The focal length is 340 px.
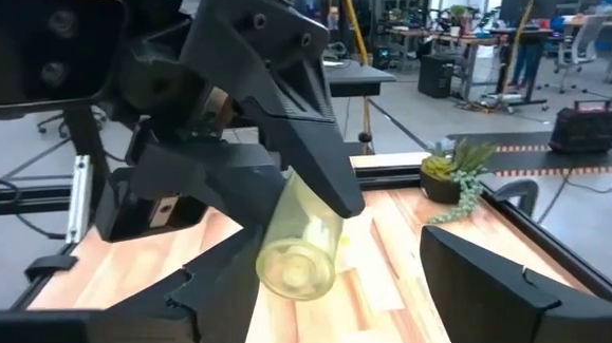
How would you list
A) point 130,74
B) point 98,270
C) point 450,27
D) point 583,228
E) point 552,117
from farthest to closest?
point 450,27
point 552,117
point 583,228
point 98,270
point 130,74

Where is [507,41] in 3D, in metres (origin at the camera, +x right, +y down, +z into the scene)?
(2.365, -1.522, 3.965)

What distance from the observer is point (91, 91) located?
13.1 centimetres

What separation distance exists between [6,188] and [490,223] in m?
0.899

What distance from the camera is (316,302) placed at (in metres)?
0.430

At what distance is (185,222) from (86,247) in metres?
0.453

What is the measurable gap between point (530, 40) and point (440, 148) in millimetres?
4155

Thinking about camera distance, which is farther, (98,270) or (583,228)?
(583,228)

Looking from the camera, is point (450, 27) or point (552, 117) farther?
point (450, 27)

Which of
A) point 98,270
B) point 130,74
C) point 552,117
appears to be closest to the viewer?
point 130,74

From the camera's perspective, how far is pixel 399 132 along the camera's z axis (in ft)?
11.553

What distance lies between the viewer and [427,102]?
464.2cm

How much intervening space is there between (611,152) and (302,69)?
390.6 cm

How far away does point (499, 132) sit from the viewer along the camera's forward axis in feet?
11.434

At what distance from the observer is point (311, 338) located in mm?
381

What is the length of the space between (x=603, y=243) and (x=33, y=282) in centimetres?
249.4

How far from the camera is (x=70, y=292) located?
45.2cm

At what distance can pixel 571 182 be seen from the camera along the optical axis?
2.532m

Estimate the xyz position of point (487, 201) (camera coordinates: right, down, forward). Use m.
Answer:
(0.348, 0.057, 0.643)

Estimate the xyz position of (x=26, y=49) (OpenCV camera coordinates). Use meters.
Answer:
(-0.085, -0.038, 0.107)

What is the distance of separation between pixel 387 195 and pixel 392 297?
27.2cm

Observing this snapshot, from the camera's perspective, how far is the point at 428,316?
1.328 feet

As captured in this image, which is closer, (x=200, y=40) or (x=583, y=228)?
(x=200, y=40)
